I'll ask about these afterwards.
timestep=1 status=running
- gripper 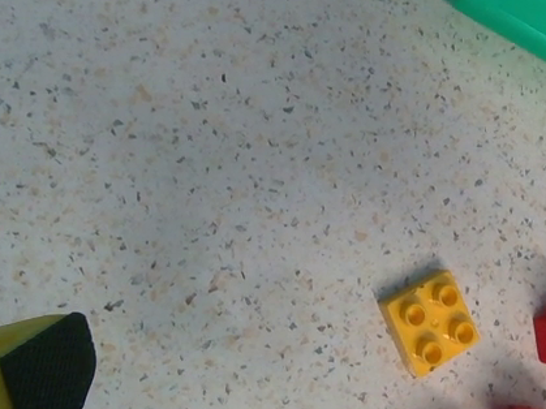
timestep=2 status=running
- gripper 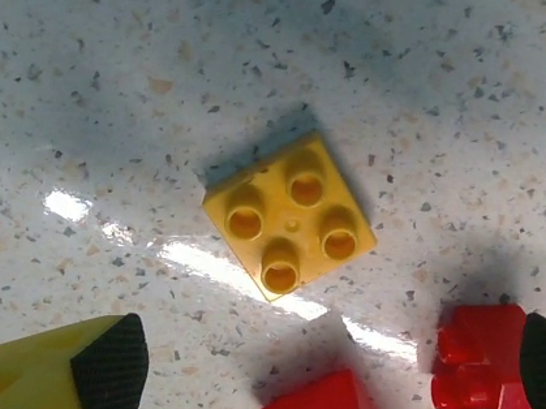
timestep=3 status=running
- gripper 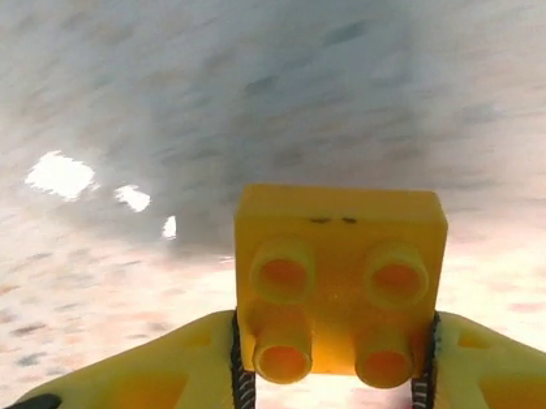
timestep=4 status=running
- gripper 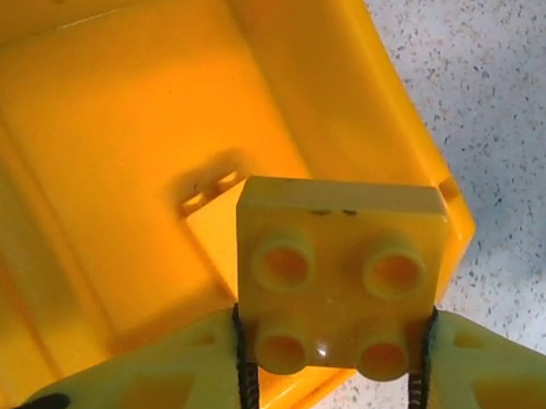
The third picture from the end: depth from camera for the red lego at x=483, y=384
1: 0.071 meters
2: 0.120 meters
2
